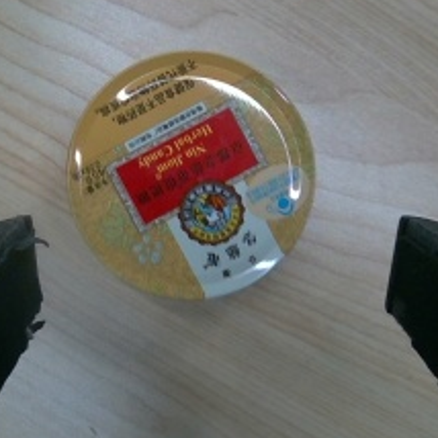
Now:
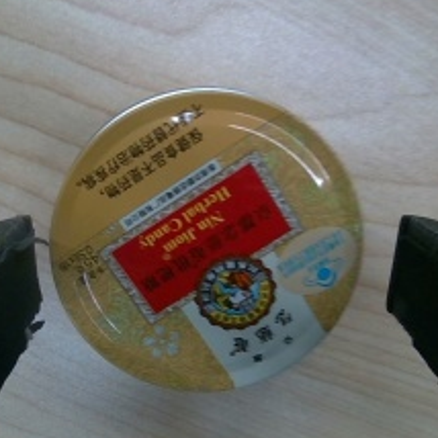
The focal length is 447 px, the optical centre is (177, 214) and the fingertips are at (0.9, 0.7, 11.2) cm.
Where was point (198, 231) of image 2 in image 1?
[185, 158]
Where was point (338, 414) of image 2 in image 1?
[299, 367]
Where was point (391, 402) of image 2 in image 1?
[346, 359]
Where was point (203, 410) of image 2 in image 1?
[178, 349]
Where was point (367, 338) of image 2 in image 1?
[326, 295]
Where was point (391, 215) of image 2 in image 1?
[346, 186]
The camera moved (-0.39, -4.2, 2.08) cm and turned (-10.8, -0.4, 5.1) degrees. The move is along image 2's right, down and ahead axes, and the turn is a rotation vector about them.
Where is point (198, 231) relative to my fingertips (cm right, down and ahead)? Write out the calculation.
Same point in image 1: (185, 158)
Lens distortion: small
Corrected for the turn = (185, 158) rotated by (10.8, 0.4, -5.1) degrees = (179, 69)
Parallax in y = 69 - 231 = -162 px
Pixels from centre = 69 - 214 = -145 px
Depth = (focal length × move down - pixels from centre × move ahead) / parallax = (447 × (-4.2) - (-145) × 2.08) / (-162) = (-1877.4 - (-301.6)) / (-162) = -1575.8 / (-162) = 9.7 cm
Right of the camera = (x - centre x) × depth / focal length = (198 - 177) × 9.7 / 447 = 0.5 cm
Down from the camera = (y - centre y) × depth / focal length = (231 - 214) × 9.7 / 447 = 0.4 cm
From the fingertips = (right, down, depth) - fingertips = (0.5, 0.4, 9.7) - (0.9, 0.7, 11.2) = (-0.4, -0.3, -1.5) cm
Is that point where the fingertips would close? yes
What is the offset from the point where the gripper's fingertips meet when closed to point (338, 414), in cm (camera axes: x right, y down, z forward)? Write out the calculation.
Same point in image 1: (299, 367)
Lens distortion: small
Corrected for the turn = (299, 367) rotated by (10.8, 0.4, -5.1) degrees = (306, 267)
Parallax in y = 267 - 414 = -147 px
Pixels from centre = 267 - 214 = 53 px
Depth = (focal length × move down - pixels from centre × move ahead) / parallax = (447 × (-4.2) - 53 × 2.08) / (-147) = (-1877.4 - 110.24) / (-147) = -1987.64 / (-147) = 13.5 cm
Right of the camera = (x - centre x) × depth / focal length = (338 - 177) × 13.5 / 447 = 4.9 cm
Down from the camera = (y - centre y) × depth / focal length = (414 - 214) × 13.5 / 447 = 6.0 cm
From the fingertips = (right, down, depth) - fingertips = (4.9, 6.0, 13.5) - (0.9, 0.7, 11.2) = (4.0, 5.3, 2.3) cm
Is that point where the fingertips would close? no
